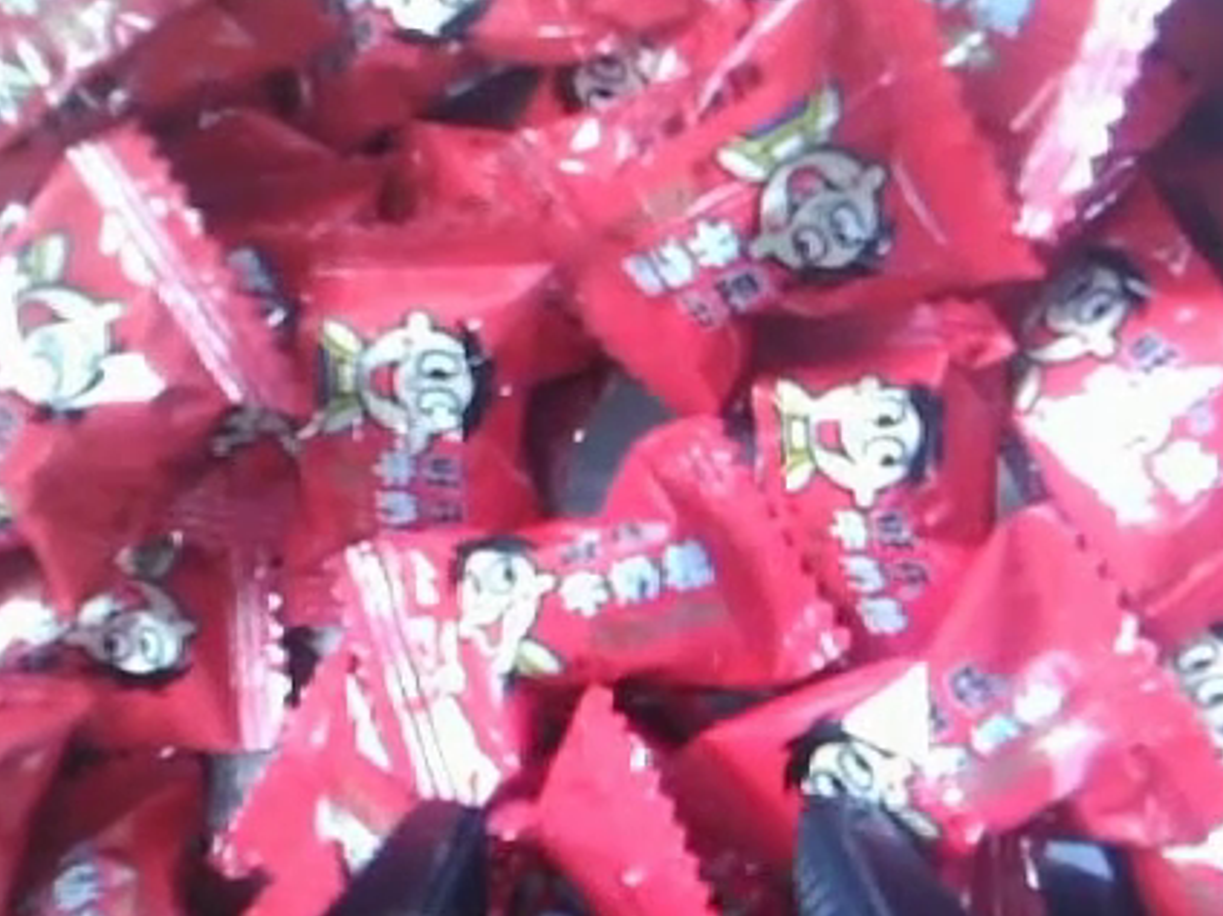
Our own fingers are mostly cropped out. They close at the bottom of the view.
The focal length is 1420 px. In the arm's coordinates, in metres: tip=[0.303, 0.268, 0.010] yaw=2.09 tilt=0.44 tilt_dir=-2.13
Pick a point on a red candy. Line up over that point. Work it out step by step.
Red candy: at (1209, 466)
Spot straight below the gripper: (642, 898)
Offset right in the image ≈ 0.047 m
Offset up in the image ≈ 0.038 m
Image right, in the arm's axes = (cos(yaw), sin(yaw)) = (cos(2.09), sin(2.09)) = (-0.496, 0.868)
Image up, in the arm's axes = (-sin(yaw), cos(yaw)) = (-0.868, -0.496)
Move = offset right * image right + offset up * image up = 0.047 * (-0.496, 0.868) + 0.038 * (-0.868, -0.496) = (-0.056, 0.022) m
New position = tip + move = (0.303, 0.268) + (-0.056, 0.022) = (0.247, 0.290) m
Distance to move = sqrt((-0.056)^2 + 0.022^2) = 0.060 m
Lined up before the move (within 0.02 m)? 0.060 >= 0.02, so no
